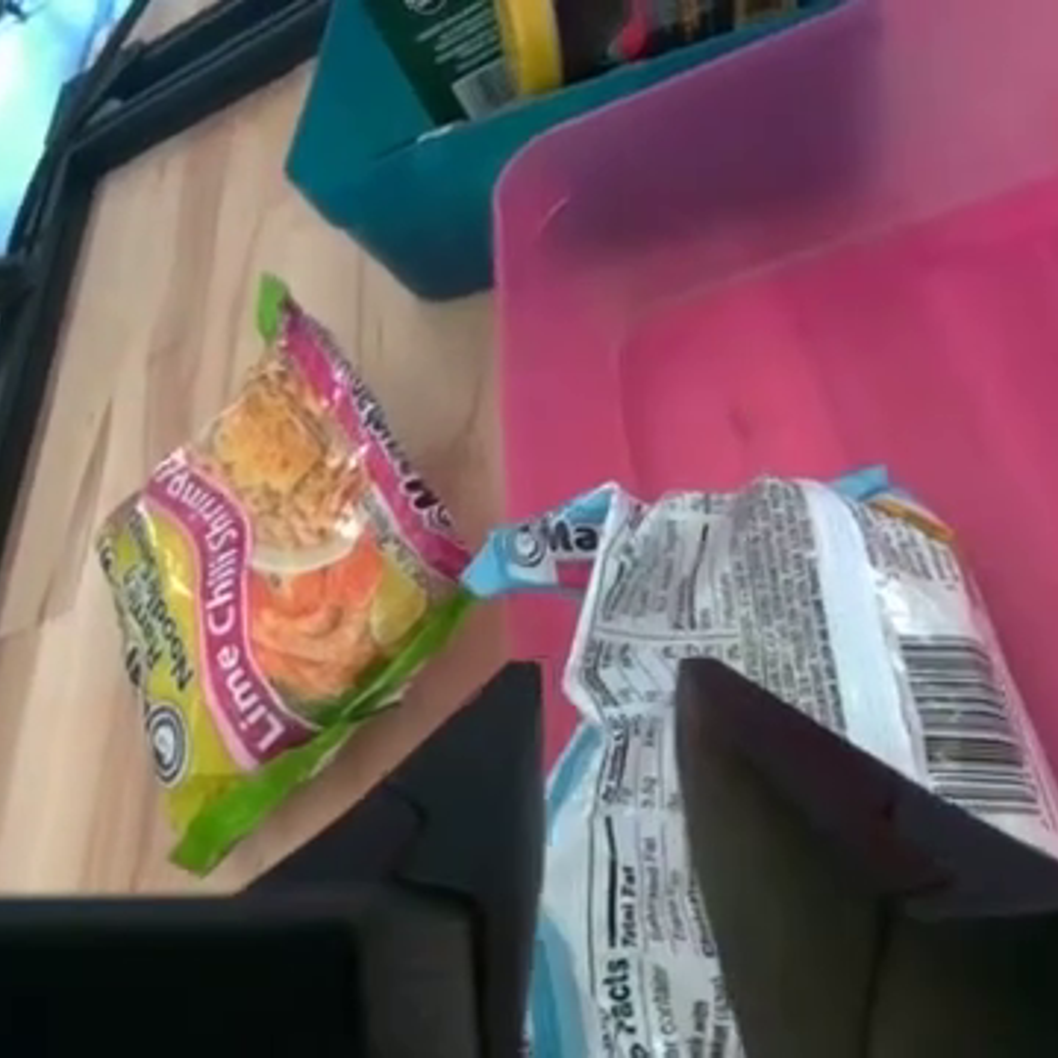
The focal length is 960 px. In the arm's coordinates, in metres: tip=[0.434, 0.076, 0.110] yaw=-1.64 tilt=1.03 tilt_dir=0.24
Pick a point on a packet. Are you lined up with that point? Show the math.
Packet: at (759, 603)
Spot straight below the gripper: (849, 923)
Error right in the image ≈ 0.008 m, after correcting for the viewing angle (in raw pixels, the point is left of the landing spot)
Error up in the image ≈ 0.035 m
Image right, in the arm's axes = (cos(yaw), sin(yaw)) = (cos(-1.64), sin(-1.64)) = (-0.069, -0.998)
Image up, in the arm's axes = (-sin(yaw), cos(yaw)) = (0.998, -0.069)
Move = error right × image right + error up × image up = 0.008 × (-0.069, -0.998) + 0.035 × (0.998, -0.069) = (0.034, -0.010) m
Target = tip + move = (0.434, 0.076) + (0.034, -0.010) = (0.468, 0.066) m
Length of the move = √(0.034² + (-0.010)²) = 0.035 m
Lined up (within 0.02 m)? 0.035 ≥ 0.02, so no
